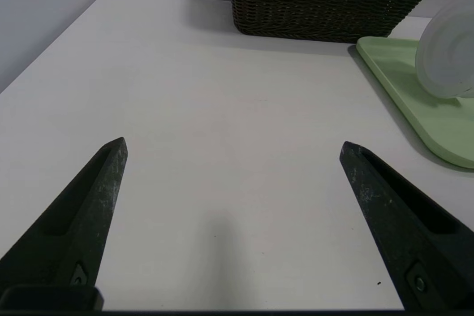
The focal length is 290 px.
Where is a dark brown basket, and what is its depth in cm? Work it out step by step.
Position in the image: (329, 17)
Edges: (233, 18), (403, 18)
Span in pixels = 403 − 233 = 170 px
Actual span ≈ 24.1 cm
Distance = focal length × actual span ÷ span in pixels = 290 × 24.1 ÷ 170 = 41.1 cm
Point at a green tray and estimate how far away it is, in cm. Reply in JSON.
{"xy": [453, 122], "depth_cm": 30.4}
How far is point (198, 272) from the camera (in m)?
0.177
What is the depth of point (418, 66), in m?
0.357
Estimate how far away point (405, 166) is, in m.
0.254
